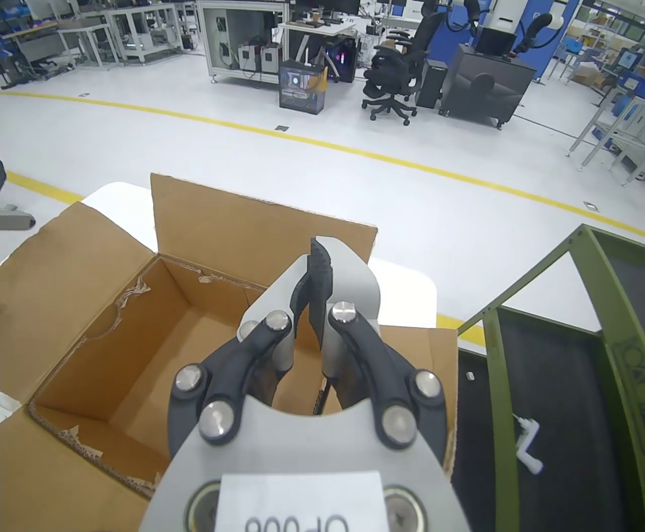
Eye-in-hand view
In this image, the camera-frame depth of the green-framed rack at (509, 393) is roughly 53.5cm.
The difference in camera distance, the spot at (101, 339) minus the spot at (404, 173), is -168.2cm.
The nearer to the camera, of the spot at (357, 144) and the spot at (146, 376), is the spot at (146, 376).
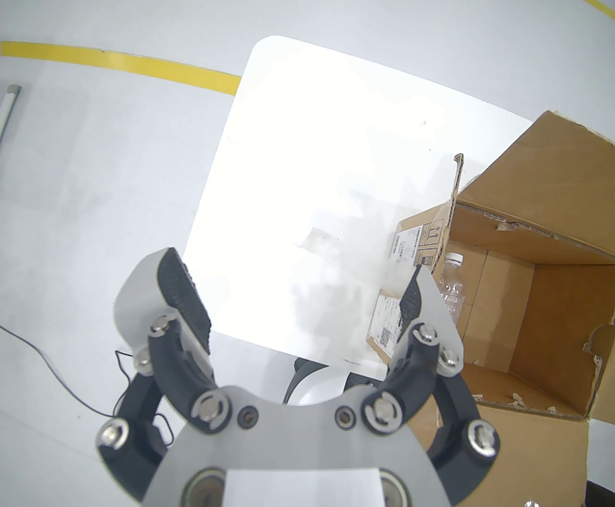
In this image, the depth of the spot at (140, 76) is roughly 104.6cm.
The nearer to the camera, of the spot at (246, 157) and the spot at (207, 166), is the spot at (246, 157).
